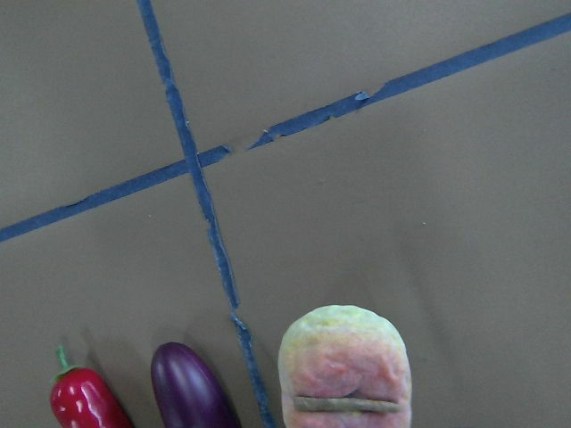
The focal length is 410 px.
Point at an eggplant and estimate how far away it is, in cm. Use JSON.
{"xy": [191, 399], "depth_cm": 25.4}
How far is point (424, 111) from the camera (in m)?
0.259
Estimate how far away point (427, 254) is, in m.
0.258
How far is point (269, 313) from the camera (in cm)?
27.9
